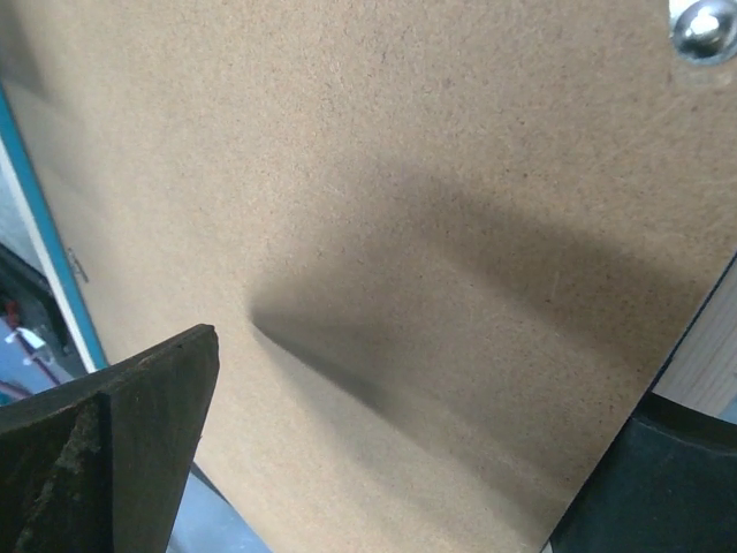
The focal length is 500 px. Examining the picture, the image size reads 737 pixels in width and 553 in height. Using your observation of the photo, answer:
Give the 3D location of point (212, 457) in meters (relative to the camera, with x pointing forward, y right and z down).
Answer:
(0.286, -0.089, 0.103)

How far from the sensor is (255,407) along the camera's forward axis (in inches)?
8.06

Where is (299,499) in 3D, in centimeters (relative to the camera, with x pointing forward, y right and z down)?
(21.7, -3.0, 9.7)

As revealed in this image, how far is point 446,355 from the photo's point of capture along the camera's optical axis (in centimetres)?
10.9

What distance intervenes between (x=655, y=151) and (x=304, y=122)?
7.0 centimetres

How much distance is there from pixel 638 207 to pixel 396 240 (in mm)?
48

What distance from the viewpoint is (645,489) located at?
0.072 metres

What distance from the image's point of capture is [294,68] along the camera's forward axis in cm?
10.4

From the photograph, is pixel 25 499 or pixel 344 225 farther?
pixel 344 225

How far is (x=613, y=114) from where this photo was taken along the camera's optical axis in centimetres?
6.5

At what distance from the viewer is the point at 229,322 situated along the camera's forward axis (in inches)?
7.19

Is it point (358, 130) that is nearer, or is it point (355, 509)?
point (358, 130)

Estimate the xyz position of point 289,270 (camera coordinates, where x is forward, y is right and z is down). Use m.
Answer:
(0.138, -0.022, -0.002)

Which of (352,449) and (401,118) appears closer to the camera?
(401,118)

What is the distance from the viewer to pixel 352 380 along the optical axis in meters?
0.142

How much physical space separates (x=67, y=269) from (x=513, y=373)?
30.2cm

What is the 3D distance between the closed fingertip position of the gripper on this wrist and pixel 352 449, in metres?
0.039

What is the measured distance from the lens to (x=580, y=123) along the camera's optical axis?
69mm

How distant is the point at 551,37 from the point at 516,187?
0.074 ft

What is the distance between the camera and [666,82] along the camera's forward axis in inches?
2.35

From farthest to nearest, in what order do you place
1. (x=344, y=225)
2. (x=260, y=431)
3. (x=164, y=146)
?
(x=260, y=431), (x=164, y=146), (x=344, y=225)

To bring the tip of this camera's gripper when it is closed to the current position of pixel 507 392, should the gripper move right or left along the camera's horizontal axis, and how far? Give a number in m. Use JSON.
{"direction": "right", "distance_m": 0.030}

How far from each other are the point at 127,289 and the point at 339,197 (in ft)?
0.600

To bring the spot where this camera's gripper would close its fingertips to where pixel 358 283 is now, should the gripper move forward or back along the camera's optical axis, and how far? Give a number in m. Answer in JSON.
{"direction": "back", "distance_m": 0.029}

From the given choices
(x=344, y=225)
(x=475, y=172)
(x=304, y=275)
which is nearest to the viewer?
(x=475, y=172)

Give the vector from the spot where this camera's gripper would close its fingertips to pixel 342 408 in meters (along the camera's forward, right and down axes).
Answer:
(0.004, -0.006, 0.022)

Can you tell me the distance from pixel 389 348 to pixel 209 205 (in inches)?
2.91
